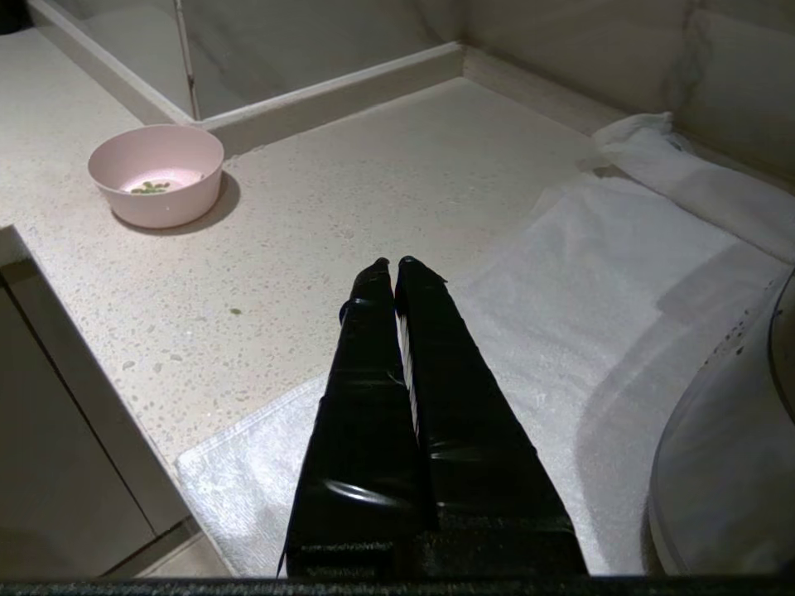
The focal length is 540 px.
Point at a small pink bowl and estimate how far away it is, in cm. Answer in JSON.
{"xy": [154, 168], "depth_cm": 54.0}
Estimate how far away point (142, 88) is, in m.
0.585
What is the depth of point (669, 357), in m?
0.389
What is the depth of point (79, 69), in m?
0.699
